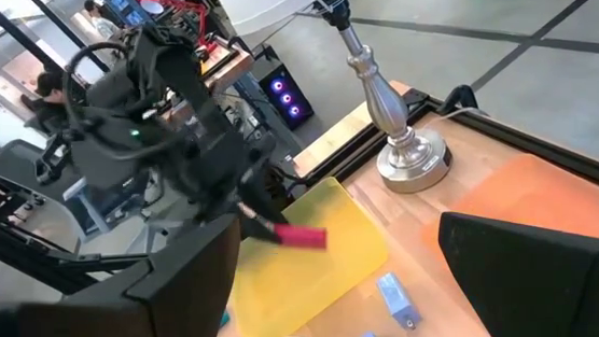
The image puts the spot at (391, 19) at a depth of 3292 mm.
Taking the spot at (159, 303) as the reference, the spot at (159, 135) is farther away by 298 mm.
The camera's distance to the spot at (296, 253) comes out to 646 mm.
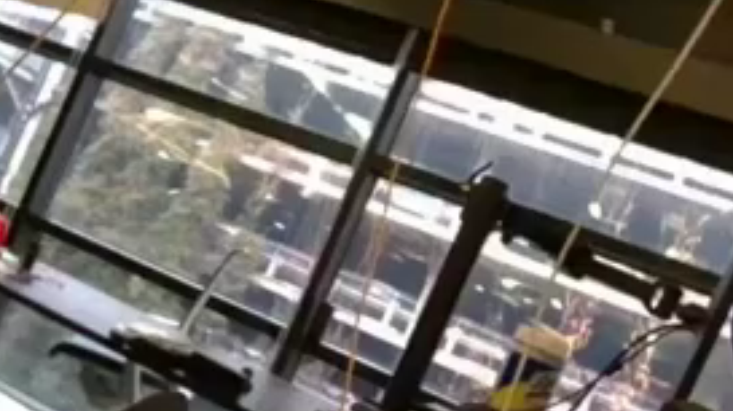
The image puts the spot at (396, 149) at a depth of 3704 mm.
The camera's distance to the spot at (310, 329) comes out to 3589 mm.
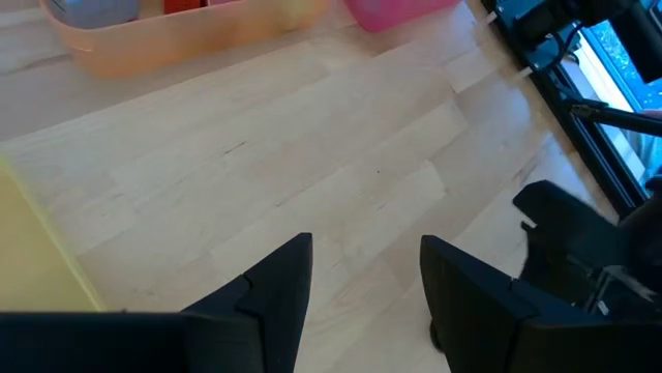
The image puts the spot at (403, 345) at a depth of 323 mm.
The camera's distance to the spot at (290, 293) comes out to 76 mm.
